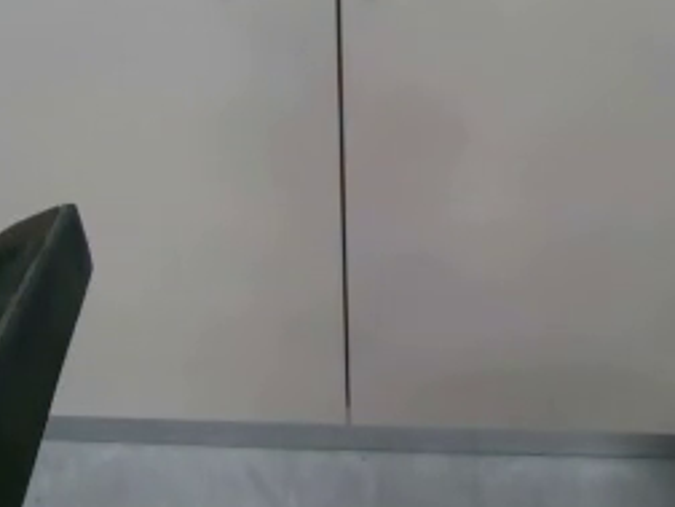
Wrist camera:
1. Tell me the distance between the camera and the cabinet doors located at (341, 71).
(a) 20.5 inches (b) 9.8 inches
a
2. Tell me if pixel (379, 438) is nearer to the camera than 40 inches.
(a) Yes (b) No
a
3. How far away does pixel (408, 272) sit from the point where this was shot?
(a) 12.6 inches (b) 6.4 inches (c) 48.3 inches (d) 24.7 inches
d
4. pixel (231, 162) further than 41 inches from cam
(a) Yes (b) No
b
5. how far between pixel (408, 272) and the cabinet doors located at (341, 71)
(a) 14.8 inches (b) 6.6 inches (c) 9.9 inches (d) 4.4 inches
b
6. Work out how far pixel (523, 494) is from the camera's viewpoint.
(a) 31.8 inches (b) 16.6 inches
a
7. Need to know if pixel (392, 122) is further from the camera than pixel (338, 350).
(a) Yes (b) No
b
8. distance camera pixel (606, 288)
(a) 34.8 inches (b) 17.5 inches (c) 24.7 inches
c
